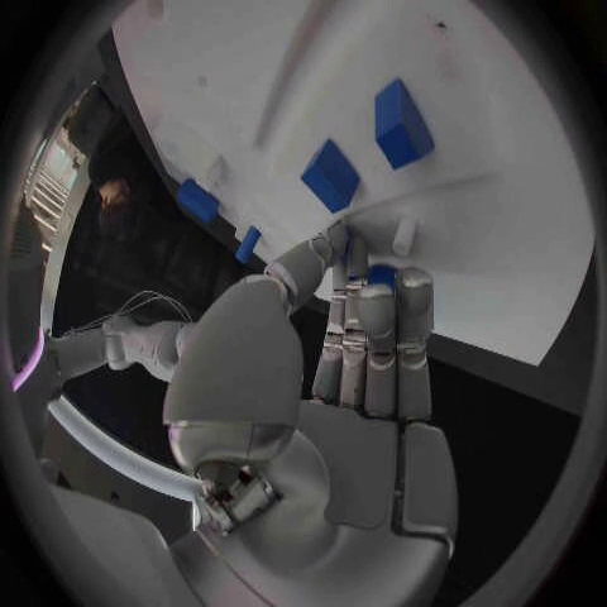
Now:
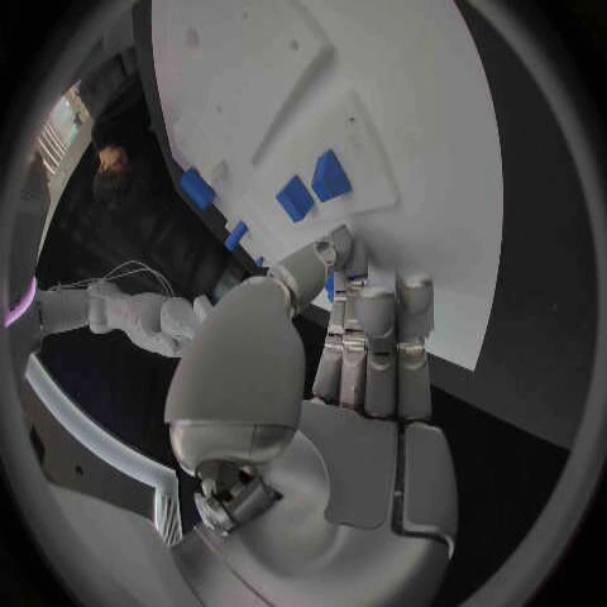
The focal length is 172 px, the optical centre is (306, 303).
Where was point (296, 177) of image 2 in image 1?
[330, 143]
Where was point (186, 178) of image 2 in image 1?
[184, 192]
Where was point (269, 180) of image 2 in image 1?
[285, 160]
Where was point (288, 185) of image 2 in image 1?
[319, 157]
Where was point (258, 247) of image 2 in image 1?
[276, 253]
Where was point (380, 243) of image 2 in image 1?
[453, 229]
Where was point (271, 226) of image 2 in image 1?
[290, 226]
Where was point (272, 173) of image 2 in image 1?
[288, 149]
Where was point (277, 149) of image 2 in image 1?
[292, 113]
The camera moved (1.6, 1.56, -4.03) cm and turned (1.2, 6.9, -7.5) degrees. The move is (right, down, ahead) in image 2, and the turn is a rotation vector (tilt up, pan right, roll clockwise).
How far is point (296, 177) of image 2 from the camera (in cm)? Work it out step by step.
Same point in image 1: (330, 143)
Lens distortion: too large to triangulate
Estimated depth: about 10.2 cm
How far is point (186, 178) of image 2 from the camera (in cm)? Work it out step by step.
Same point in image 1: (184, 192)
Lens distortion: too large to triangulate
Estimated depth: about 20.9 cm
